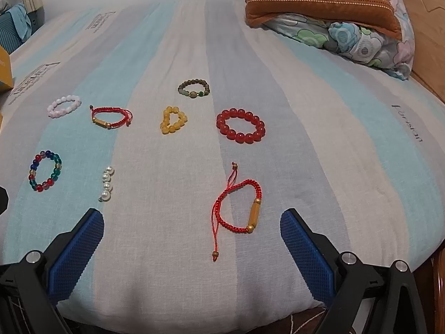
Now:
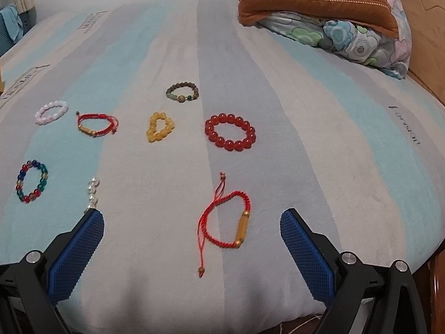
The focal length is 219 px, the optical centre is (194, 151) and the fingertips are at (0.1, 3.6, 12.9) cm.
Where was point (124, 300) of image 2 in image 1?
[135, 289]
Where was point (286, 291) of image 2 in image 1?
[296, 280]
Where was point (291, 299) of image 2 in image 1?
[301, 289]
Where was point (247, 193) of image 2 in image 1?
[258, 182]
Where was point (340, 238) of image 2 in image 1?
[347, 230]
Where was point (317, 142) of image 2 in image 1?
[323, 137]
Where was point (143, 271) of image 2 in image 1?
[157, 258]
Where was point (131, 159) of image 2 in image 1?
[146, 150]
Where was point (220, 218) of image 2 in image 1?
[232, 205]
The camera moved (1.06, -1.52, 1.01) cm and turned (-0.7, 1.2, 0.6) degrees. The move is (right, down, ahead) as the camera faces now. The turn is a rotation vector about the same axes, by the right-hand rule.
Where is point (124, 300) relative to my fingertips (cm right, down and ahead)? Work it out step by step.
Same point in image 1: (135, 289)
Lens distortion: too large to triangulate
Depth ≈ 16.5 cm
Right of the camera ≈ -6.7 cm
Down from the camera ≈ 14.3 cm
From the fingertips = (right, down, depth) - fingertips = (-6.7, 14.3, 16.5) - (0.1, 3.6, 12.9) = (-6.8, 10.7, 3.6) cm
Between the fingers? no
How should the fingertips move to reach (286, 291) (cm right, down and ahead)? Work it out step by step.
Same point in image 1: (296, 280)
Lens distortion: too large to triangulate
Depth ≈ 17.3 cm
Right of the camera ≈ 9.3 cm
Down from the camera ≈ 14.2 cm
From the fingertips = (right, down, depth) - fingertips = (9.3, 14.2, 17.3) - (0.1, 3.6, 12.9) = (9.2, 10.6, 4.4) cm
Between the fingers? no
